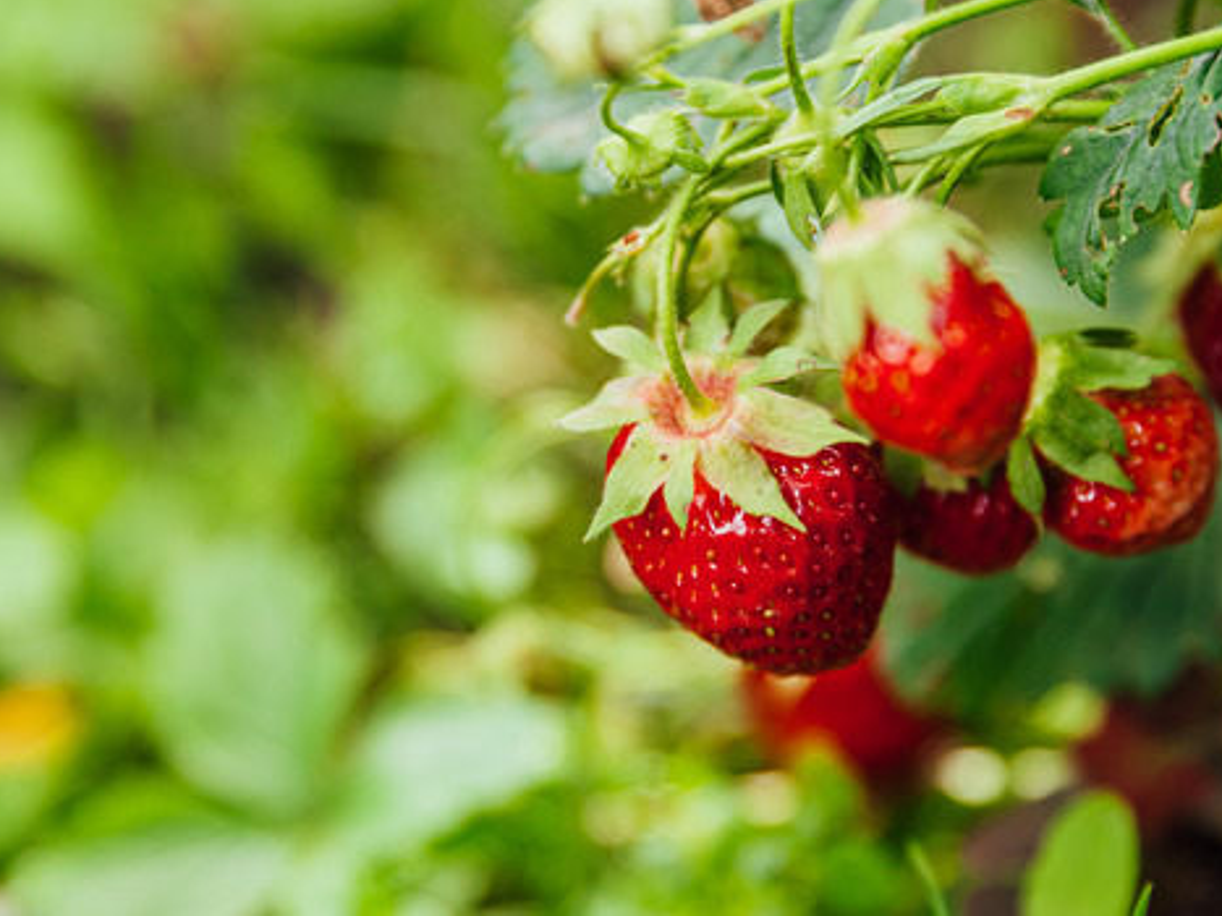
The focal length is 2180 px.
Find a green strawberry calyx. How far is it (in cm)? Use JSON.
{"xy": [707, 430], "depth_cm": 21.1}
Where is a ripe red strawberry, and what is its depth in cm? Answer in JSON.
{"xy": [744, 503], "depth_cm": 20.9}
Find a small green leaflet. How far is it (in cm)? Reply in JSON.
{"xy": [1160, 147], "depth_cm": 19.8}
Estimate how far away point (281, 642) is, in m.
0.35
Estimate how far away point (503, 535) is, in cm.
36.2
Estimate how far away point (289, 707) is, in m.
0.34
